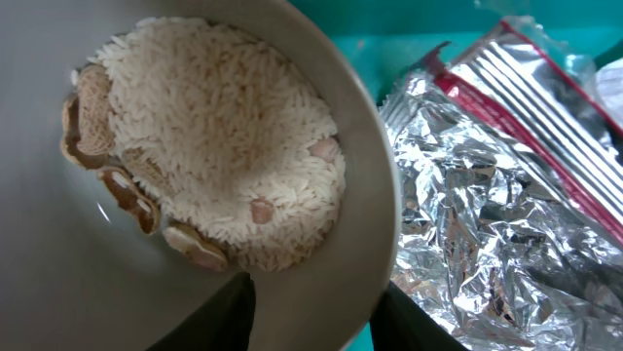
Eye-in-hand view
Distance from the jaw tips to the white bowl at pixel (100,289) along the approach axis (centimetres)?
About 0.7 cm along the axis.
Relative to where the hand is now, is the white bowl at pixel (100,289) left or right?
Left.
